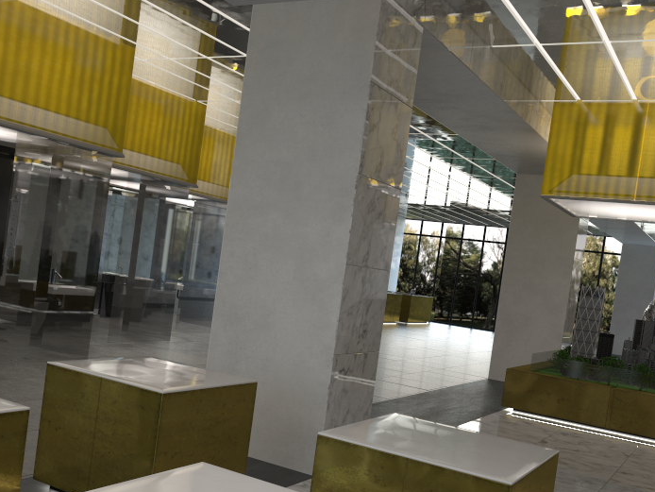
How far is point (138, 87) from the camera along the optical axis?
17.4m

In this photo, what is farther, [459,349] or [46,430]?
[459,349]

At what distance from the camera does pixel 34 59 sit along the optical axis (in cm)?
1248

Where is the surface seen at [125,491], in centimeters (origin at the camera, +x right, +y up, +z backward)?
(-92, -112, -354)

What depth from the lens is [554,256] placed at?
71.3ft

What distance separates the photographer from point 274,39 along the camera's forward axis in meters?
9.60

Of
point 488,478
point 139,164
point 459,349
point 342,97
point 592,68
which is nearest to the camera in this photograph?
point 488,478

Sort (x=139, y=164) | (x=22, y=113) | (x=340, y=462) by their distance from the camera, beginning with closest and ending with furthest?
(x=340, y=462)
(x=22, y=113)
(x=139, y=164)

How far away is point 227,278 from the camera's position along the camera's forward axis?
9607mm

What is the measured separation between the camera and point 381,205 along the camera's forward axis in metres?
9.75

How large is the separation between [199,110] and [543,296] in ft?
32.3

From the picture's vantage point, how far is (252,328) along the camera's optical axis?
942cm

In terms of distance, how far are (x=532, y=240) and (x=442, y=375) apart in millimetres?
4176

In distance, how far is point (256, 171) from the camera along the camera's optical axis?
9.56 metres

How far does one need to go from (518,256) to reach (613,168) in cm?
663

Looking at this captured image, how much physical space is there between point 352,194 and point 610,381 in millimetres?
9030

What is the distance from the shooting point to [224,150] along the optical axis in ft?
77.7

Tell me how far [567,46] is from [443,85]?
1.79m

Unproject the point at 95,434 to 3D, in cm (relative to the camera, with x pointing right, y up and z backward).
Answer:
(-192, -158, -644)

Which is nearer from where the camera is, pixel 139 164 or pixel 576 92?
pixel 576 92

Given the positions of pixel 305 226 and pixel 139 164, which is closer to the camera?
pixel 305 226

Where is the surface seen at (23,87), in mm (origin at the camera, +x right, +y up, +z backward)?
(-4818, 2555, -12316)

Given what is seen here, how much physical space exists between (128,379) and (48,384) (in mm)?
807
